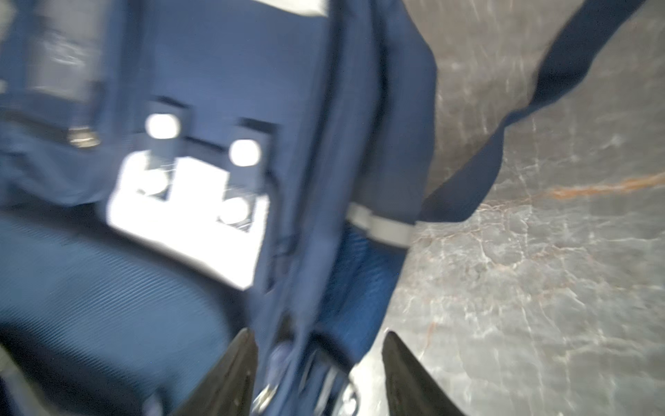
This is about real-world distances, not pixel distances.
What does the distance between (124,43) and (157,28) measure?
2.3cm

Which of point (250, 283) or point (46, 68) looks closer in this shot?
point (250, 283)

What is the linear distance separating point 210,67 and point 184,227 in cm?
9.1

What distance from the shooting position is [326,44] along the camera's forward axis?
12.2 cm

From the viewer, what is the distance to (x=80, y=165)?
151 mm

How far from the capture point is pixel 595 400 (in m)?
0.143

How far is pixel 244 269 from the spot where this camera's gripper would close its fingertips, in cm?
6.4

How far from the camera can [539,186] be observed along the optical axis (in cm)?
14.7

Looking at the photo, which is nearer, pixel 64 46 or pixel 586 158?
pixel 586 158

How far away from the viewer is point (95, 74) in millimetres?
153

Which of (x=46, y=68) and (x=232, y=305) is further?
(x=46, y=68)

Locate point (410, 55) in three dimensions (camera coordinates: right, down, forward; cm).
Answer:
(4.7, -7.4, 12.1)

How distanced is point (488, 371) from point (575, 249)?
0.092 metres

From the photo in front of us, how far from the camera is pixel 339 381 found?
5.32 inches

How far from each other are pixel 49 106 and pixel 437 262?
289 millimetres

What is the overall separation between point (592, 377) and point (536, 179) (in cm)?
11.8

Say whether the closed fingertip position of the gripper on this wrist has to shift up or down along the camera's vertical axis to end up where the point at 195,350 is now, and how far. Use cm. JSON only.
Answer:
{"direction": "down", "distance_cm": 2.9}

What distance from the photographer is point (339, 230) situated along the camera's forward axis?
13.1 cm

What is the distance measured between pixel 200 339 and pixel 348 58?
17.1 cm

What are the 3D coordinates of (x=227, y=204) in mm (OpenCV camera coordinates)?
(-56, -2, 139)

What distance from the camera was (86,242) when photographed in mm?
149

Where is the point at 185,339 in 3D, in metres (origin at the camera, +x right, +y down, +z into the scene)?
(-0.081, 0.074, 0.140)

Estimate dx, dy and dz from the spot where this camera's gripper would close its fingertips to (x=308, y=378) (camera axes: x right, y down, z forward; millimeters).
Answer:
(-6, 44, 43)

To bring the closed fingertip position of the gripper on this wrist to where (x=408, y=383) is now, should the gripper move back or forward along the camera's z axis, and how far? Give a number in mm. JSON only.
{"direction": "back", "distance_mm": 28}

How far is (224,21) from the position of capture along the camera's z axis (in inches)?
5.20
